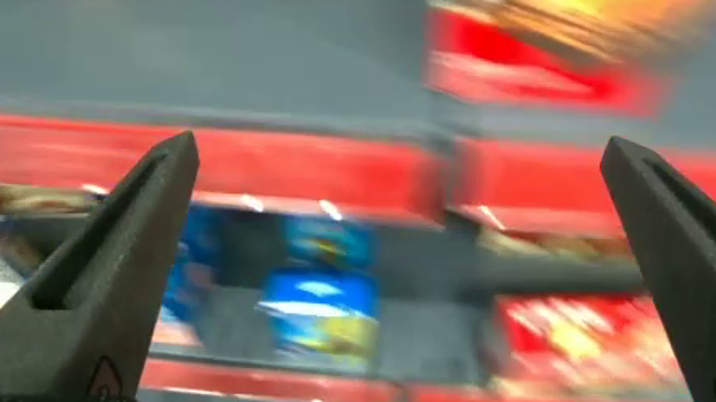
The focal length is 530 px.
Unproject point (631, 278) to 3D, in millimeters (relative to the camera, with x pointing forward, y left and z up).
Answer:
(593, -306, -87)

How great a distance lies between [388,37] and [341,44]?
0.026 metres

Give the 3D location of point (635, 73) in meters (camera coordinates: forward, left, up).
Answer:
(0.217, -0.117, 0.054)

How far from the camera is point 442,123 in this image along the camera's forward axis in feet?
0.801

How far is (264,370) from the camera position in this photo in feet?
1.836

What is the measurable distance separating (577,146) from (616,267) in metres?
0.434

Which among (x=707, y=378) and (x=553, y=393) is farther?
(x=553, y=393)

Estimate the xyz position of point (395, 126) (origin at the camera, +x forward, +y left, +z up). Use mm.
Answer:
(246, -17, 35)

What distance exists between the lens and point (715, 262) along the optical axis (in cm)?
8.5

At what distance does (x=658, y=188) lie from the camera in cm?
10.2

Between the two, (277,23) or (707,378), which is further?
(277,23)

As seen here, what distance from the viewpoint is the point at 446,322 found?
57.3 centimetres

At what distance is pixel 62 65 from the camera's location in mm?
278

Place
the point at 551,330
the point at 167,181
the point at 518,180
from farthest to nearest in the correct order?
the point at 551,330, the point at 518,180, the point at 167,181

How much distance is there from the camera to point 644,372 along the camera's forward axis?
468mm

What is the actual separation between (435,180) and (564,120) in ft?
0.211

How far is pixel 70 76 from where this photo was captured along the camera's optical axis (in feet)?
0.896

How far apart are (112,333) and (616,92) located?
0.723ft

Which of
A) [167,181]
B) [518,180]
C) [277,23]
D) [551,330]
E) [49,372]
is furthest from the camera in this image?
[551,330]

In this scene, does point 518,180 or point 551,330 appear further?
point 551,330

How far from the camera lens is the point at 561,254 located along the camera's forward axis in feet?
2.011

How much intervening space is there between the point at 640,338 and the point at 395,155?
33.2 centimetres

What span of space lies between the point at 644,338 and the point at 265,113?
0.383 meters
